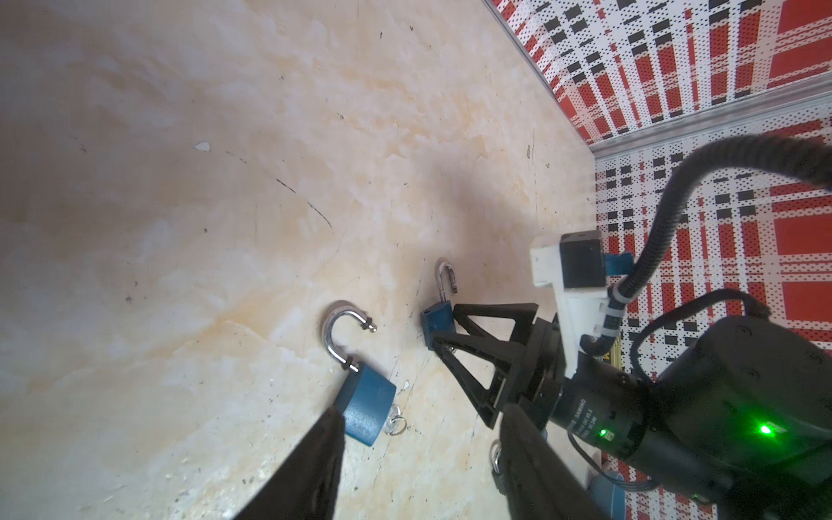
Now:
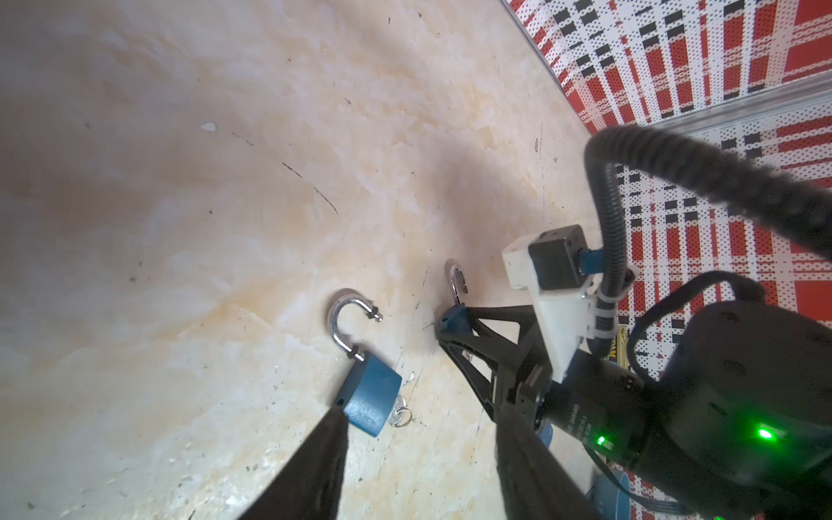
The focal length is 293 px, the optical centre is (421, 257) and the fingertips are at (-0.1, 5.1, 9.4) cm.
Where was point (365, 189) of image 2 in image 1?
[358, 202]
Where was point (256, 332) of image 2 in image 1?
[251, 346]
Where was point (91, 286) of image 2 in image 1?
[88, 307]
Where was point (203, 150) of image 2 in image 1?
[196, 169]
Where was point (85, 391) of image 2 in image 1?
[82, 410]
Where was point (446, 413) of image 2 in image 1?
[440, 420]
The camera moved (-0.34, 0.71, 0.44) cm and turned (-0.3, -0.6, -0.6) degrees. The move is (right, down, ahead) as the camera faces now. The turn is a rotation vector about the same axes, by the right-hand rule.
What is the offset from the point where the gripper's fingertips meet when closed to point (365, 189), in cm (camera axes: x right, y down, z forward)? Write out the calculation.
Match in image 1: (358, 202)
Lens distortion: small, but non-square pixels can throw off triangulation
Estimated depth ≈ 23.5 cm
Right of the camera ≈ -4.5 cm
Down from the camera ≈ -5.1 cm
From the fingertips = (right, down, depth) - fingertips = (-4.5, -5.1, 23.5) - (-0.1, 5.1, 9.4) = (-4.4, -10.2, 14.1) cm
Between the fingers? no
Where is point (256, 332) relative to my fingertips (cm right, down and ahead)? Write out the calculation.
Match in image 1: (251, 346)
Lens distortion: small
With the camera's turn undone = (251, 346) rotated by (0.3, 0.6, 0.6) degrees = (254, 342)
Parallax in y = 342 - 332 = 10 px
Pixels from centre = 342 - 257 = 85 px
Depth = (focal length · move down - pixels from centre · move ahead) / parallax = (293 · 0.71 - 85 · 0.44) / 10 = (208.03 - 37.4) / 10 = 170.63 / 10 = 17.1 cm
Right of the camera ≈ -9.7 cm
Down from the camera ≈ 4.1 cm
From the fingertips = (right, down, depth) - fingertips = (-9.7, 4.1, 17.1) - (-0.1, 5.1, 9.4) = (-9.6, -1.0, 7.7) cm
Between the fingers? no
